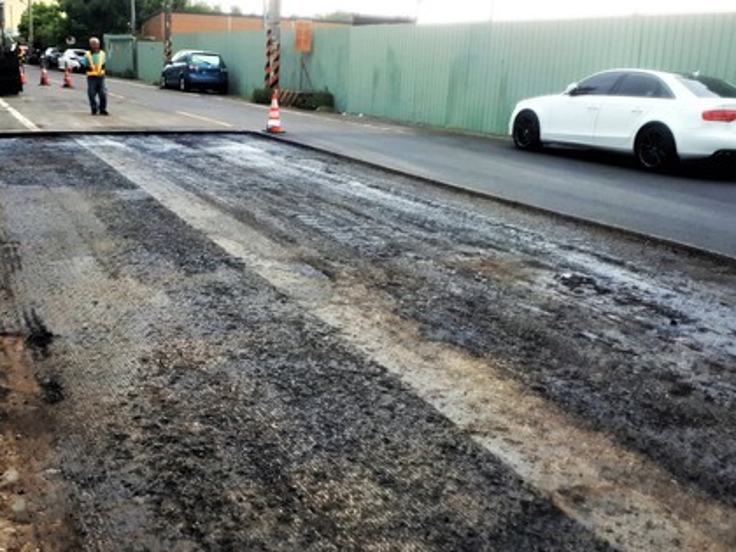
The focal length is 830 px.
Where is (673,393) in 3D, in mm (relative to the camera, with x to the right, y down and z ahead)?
(1413, 543, 3897)

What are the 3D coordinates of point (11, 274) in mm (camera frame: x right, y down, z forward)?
(-2421, -12, 5550)

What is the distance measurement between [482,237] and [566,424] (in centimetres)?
374

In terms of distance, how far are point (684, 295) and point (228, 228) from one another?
144 inches

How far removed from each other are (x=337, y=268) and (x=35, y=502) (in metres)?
3.32

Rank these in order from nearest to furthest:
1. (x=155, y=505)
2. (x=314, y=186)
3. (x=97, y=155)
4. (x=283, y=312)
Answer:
1. (x=155, y=505)
2. (x=283, y=312)
3. (x=314, y=186)
4. (x=97, y=155)

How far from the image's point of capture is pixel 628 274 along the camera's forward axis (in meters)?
6.12

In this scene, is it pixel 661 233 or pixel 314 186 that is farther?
pixel 314 186

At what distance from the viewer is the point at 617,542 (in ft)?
8.83

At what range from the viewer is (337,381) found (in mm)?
3880

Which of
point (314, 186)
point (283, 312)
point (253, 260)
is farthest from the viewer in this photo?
point (314, 186)

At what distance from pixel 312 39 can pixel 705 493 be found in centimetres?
2495

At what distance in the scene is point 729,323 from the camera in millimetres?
5041

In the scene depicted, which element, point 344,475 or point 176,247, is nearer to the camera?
point 344,475

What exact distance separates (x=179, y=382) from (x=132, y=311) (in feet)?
3.83

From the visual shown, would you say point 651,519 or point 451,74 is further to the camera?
point 451,74

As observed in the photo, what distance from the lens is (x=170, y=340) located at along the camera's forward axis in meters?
4.33

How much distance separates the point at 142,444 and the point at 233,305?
1.81m

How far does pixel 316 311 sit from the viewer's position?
16.1 feet

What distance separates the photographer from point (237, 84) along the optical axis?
32196mm

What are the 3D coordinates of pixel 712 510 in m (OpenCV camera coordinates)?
(1.18, 0.81, 2.91)

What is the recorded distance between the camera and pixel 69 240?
21.3ft

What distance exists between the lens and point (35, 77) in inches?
1538
